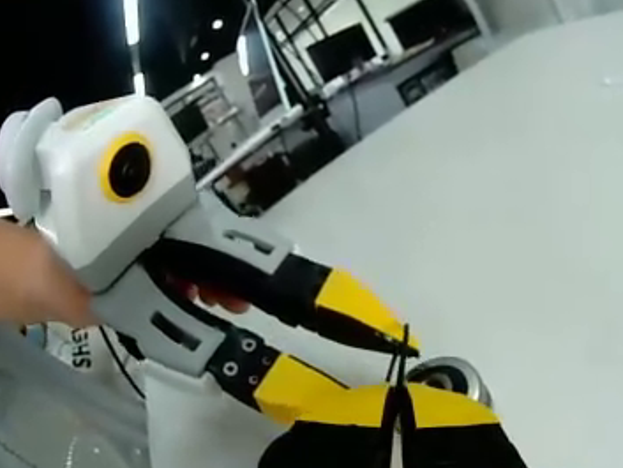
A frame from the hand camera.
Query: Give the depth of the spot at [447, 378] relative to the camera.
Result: 13.6 centimeters
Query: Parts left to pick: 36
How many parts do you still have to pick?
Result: There are 36 parts left to pick.
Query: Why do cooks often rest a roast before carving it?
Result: Resting lets the juices settle back into the meat, so less runs out when it is cut.
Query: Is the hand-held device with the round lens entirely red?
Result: No, it's mostly white and grey
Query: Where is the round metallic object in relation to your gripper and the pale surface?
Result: It is on the pale surface, right next to the tips of the yellow and black grippers.
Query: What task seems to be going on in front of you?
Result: Gripping a small round metallic object
